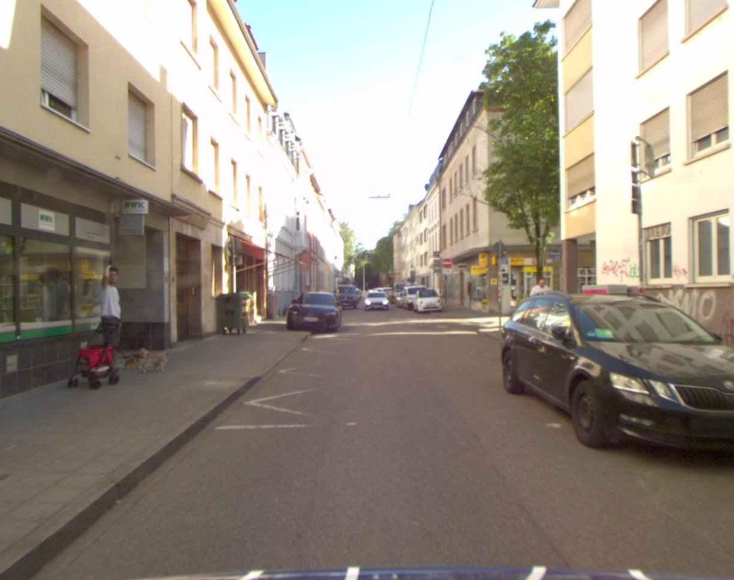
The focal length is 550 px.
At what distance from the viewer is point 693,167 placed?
11684 millimetres

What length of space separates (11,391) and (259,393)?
3.53 metres

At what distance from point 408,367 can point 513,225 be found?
1931 centimetres

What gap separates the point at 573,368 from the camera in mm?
5648

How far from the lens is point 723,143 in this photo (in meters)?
11.1

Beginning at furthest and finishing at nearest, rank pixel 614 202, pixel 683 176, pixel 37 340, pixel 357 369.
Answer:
pixel 614 202, pixel 683 176, pixel 357 369, pixel 37 340

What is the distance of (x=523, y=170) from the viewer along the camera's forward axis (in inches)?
824

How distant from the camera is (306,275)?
139 ft

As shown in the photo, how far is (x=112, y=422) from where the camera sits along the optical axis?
6.59 m

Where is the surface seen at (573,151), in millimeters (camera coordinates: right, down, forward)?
(6786, -4567, 18351)

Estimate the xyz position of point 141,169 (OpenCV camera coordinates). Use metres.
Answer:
(-4.75, -2.52, 11.41)

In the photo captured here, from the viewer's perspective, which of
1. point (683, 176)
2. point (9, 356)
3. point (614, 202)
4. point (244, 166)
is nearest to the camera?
point (9, 356)

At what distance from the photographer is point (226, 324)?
17164 millimetres

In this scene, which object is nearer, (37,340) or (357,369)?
(37,340)

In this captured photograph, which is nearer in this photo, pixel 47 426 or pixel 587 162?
pixel 47 426

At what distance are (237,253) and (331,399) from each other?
11.3 m

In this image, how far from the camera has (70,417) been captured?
672 cm

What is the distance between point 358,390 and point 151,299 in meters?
6.53

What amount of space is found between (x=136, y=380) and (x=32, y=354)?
6.41 feet

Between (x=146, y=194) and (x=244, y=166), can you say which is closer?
(x=146, y=194)

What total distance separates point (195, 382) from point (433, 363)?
4881 millimetres

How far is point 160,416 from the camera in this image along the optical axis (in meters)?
6.93

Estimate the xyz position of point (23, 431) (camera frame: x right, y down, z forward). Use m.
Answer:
(-3.88, 1.60, 6.10)
